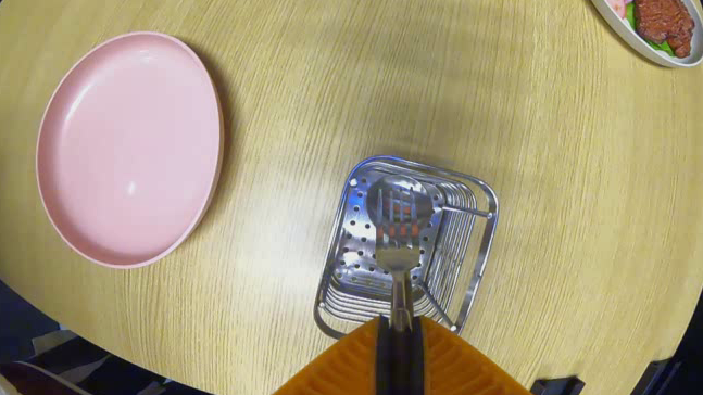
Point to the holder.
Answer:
[356, 257]

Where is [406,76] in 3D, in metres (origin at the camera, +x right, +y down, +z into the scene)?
(0.040, -0.106, 0.254)

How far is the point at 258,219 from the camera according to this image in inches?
9.99

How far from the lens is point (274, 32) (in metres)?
0.256

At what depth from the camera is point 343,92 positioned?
256 millimetres

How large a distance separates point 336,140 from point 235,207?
94 millimetres

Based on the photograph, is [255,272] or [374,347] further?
[255,272]

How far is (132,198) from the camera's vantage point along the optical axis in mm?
251

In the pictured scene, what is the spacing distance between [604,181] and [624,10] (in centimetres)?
21.4

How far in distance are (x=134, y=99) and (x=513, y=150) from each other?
31.6cm

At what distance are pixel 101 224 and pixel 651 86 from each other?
0.535m

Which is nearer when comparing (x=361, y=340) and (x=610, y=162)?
(x=361, y=340)

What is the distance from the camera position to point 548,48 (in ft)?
0.818

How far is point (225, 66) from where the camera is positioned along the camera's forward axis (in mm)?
257

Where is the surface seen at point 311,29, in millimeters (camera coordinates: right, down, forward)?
(-37, -153, 256)

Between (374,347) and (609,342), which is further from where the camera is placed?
(609,342)

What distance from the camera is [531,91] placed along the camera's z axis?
25.1cm

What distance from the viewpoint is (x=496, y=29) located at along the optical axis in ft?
0.823
